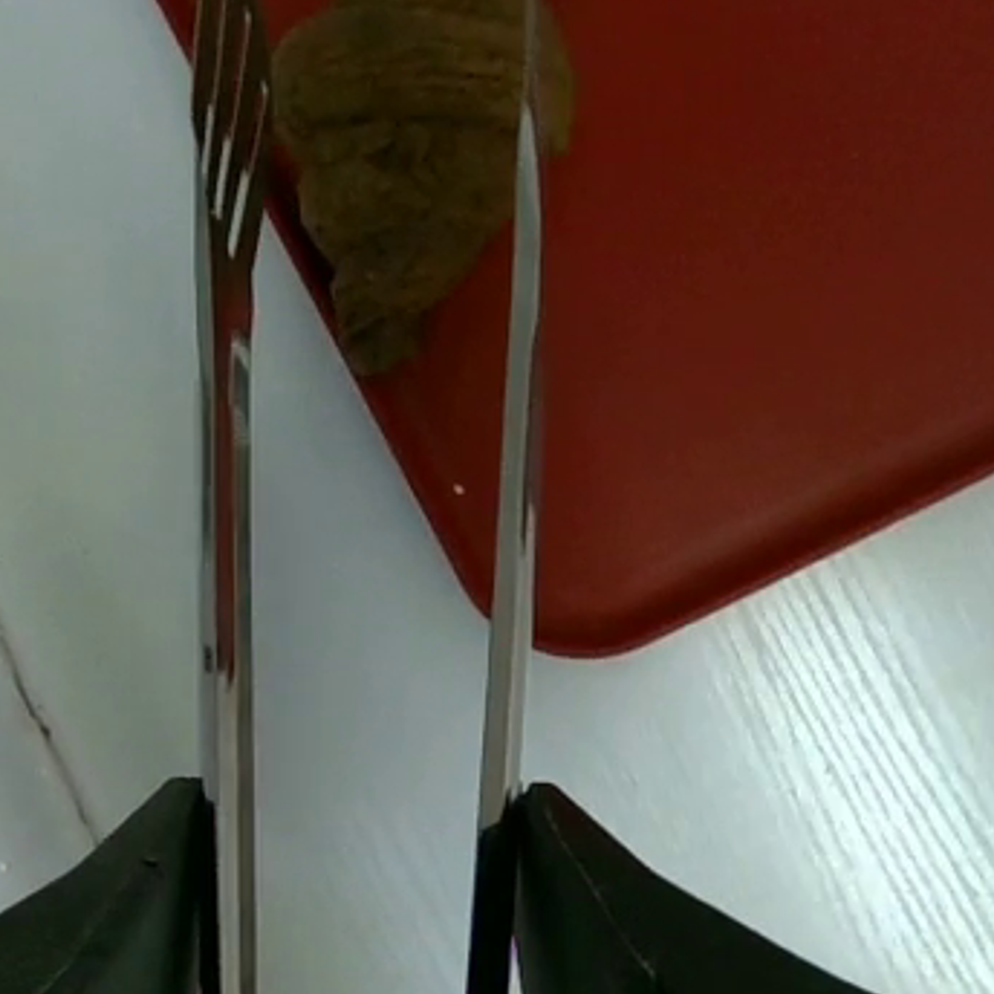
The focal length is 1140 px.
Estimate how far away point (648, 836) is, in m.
0.300
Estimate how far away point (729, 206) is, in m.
0.278
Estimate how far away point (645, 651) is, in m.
0.295
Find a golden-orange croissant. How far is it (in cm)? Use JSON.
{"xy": [397, 82], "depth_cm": 24.5}
